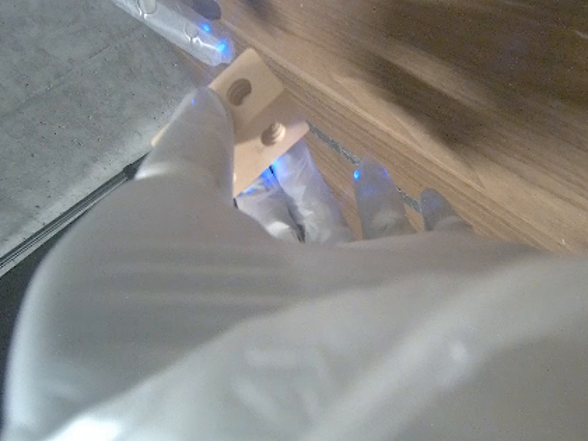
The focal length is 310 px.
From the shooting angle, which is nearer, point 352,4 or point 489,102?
point 489,102

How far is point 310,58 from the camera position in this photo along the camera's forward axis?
0.297 m

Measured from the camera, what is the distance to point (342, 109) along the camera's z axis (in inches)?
12.10

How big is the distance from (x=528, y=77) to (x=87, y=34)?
0.866 m

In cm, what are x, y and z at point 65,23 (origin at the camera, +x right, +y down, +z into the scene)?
(-46.0, -37.0, 70.6)

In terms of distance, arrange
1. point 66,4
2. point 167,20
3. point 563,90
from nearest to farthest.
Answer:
point 563,90, point 167,20, point 66,4

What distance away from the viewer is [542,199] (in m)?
0.173

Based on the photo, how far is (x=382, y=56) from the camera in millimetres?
213

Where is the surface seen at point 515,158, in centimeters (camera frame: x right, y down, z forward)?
(13.3, -3.4, 17.1)

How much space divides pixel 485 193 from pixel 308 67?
0.656 feet

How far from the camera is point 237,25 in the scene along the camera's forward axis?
394mm

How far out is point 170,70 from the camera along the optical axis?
0.862m

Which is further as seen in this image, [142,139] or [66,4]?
[142,139]

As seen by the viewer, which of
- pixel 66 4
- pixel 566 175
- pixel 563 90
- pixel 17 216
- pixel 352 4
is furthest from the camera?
pixel 17 216

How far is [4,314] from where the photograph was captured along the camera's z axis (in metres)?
0.804

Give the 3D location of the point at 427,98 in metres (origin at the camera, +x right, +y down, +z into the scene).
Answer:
(0.091, -0.076, 0.202)

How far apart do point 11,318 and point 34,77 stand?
491 mm

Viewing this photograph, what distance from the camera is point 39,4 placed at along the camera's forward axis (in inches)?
26.46

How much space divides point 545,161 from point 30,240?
1.103 m

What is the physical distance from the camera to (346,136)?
33.5 centimetres

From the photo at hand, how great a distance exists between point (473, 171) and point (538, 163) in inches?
1.89
